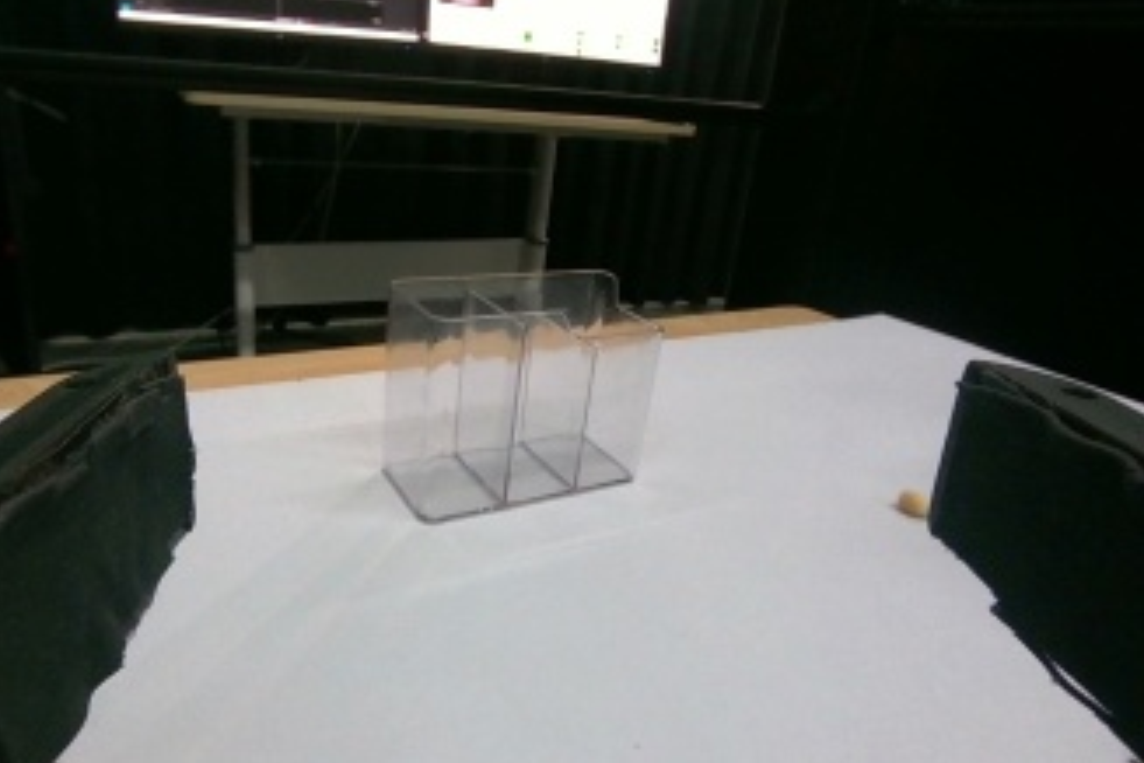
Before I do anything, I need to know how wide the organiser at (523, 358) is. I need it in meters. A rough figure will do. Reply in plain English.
In reality, the organiser at (523, 358) is 0.13 m wide.
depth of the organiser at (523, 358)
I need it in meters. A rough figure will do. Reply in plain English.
The distance from the camera to the organiser at (523, 358) comes out to 0.34 m.
